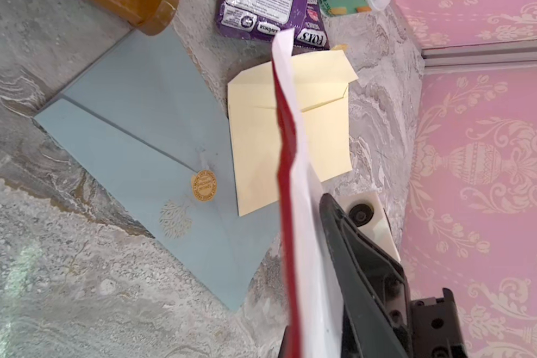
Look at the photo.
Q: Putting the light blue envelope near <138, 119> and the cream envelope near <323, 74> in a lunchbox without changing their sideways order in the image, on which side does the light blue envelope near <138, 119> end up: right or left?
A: Left.
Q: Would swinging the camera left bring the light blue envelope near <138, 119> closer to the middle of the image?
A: Yes.
